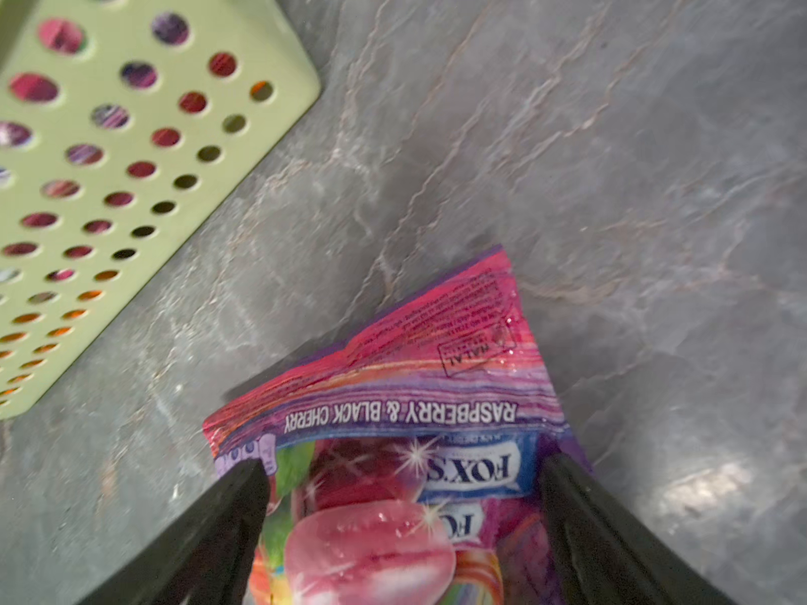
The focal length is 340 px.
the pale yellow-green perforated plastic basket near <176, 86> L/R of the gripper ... left
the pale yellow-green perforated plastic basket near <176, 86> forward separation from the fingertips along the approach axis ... 5 centimeters
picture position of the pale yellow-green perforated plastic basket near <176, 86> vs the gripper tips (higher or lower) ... higher
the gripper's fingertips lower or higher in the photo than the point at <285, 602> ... higher
